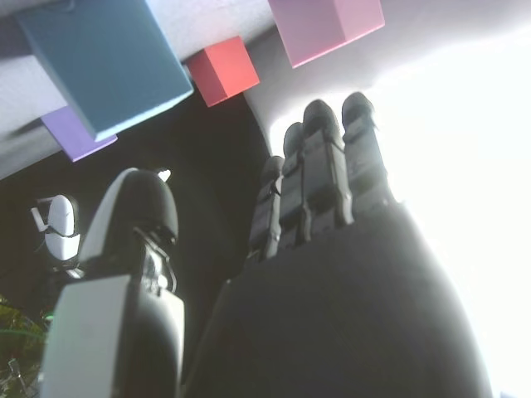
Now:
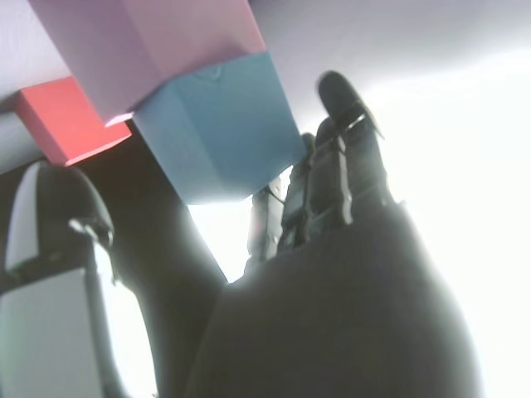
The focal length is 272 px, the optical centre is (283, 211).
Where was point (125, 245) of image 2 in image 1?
[216, 182]
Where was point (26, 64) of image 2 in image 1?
[222, 31]
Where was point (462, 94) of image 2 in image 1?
[505, 48]
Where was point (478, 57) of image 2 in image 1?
[517, 22]
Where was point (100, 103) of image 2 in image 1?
[296, 54]
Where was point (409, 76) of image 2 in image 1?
[468, 35]
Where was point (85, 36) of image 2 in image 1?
[301, 19]
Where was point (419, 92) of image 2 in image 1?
[475, 46]
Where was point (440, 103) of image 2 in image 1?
[490, 54]
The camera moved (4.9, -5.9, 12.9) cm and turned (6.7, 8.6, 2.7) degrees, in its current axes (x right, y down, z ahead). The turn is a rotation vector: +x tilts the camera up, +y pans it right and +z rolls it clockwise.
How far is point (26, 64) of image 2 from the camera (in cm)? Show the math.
In image 1: (222, 31)
Lens distortion: too large to triangulate
Depth by eye ≈ 17.3 cm
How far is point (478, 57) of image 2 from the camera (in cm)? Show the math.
In image 1: (517, 22)
Lens distortion: too large to triangulate
Depth by eye ≈ 16.5 cm
